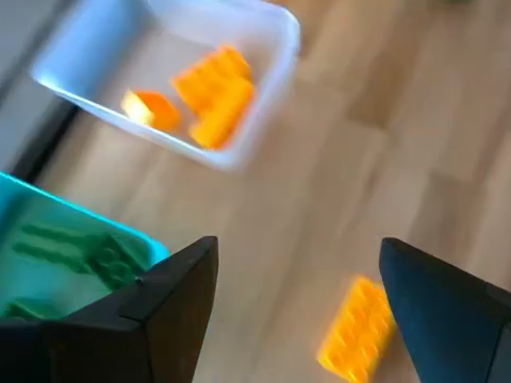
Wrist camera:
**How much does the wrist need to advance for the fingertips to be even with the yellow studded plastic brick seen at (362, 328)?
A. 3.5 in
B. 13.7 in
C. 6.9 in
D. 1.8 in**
A.

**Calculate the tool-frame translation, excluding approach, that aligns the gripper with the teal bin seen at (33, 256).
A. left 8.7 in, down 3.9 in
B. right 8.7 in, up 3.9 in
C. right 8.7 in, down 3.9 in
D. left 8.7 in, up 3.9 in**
A.

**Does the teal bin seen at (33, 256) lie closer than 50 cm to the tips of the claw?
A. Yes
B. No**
A.

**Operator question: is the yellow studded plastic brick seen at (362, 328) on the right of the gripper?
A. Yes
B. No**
A.

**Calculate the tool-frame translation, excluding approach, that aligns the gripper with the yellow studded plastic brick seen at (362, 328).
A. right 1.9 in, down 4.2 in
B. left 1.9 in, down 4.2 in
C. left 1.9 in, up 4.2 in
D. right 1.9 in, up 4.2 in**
A.

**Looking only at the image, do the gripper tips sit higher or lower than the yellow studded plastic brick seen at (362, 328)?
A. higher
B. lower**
A.

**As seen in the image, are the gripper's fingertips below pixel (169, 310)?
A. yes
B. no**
B.

